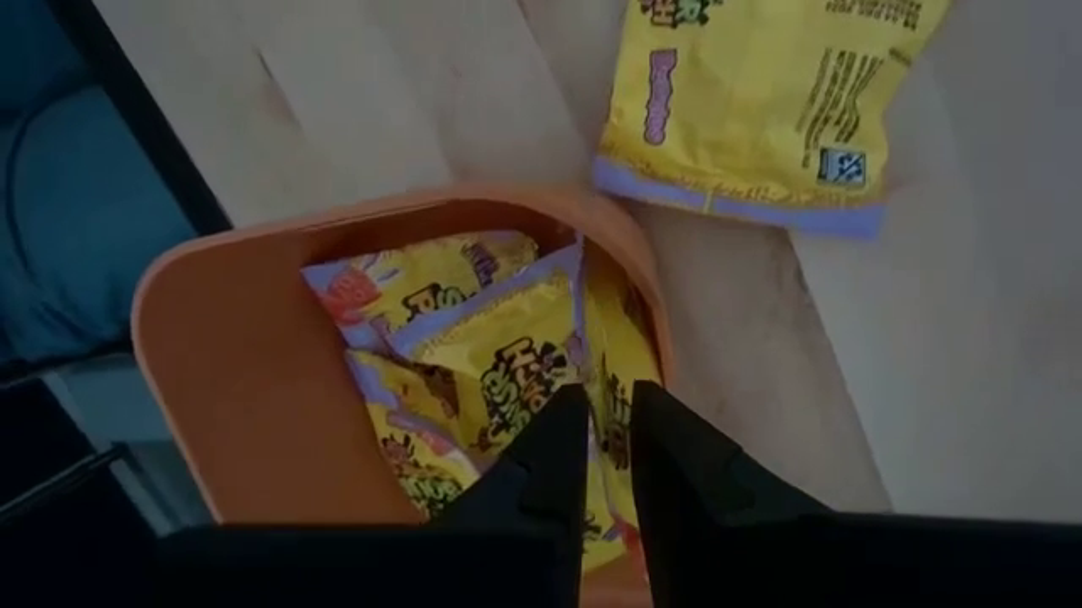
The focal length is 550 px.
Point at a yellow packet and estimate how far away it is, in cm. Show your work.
Pixel: (761, 78)
Edges: (617, 71), (880, 116)
Apparent size = sqrt((880 - 617)^2 + (116 - 71)^2) = 267 px
Physical size ≈ 6.8 cm
Depth = focal length * physical size / apparent size = 550 * 6.8 / 267 = 14.0 cm
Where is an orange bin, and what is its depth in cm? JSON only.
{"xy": [239, 340], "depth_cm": 17.3}
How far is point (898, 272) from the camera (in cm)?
16.0
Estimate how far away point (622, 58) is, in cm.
14.9
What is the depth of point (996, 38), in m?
0.134
